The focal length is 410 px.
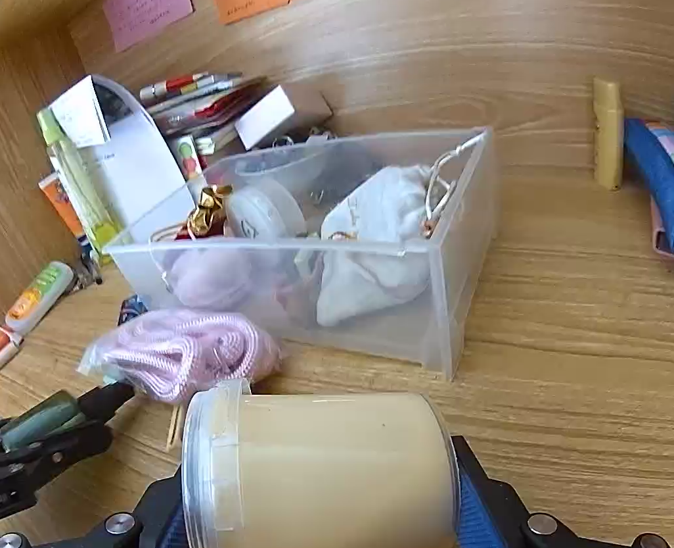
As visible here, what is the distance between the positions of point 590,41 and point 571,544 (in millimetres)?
400

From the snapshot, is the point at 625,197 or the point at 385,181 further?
the point at 625,197

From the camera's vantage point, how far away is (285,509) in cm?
7.3

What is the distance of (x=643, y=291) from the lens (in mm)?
205

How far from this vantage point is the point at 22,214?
0.421m

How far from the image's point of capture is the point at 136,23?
1.377 feet

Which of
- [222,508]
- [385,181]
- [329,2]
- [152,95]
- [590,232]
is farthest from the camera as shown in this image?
[152,95]

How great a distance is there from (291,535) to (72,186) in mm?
477

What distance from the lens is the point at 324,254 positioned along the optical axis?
0.181m

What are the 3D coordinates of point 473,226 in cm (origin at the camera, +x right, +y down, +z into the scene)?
(7.2, -2.7, 20.8)

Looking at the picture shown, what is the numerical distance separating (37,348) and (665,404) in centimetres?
52.2

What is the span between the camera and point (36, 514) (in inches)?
6.71

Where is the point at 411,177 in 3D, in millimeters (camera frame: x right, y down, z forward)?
(43, -57, 232)

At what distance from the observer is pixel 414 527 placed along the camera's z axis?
0.255ft

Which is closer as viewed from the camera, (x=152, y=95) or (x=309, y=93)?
(x=309, y=93)

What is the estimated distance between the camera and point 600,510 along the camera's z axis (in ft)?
0.378

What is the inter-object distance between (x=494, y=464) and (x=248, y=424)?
11.8 centimetres

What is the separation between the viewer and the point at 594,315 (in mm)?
201

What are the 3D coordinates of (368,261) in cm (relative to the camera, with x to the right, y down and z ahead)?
(1.3, -0.5, 17.2)

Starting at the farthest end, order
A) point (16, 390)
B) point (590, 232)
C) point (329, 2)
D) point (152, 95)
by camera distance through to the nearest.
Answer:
point (152, 95) > point (329, 2) > point (16, 390) > point (590, 232)

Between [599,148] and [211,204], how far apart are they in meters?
0.338

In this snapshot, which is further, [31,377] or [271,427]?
[31,377]

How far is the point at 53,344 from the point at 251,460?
1.243 feet
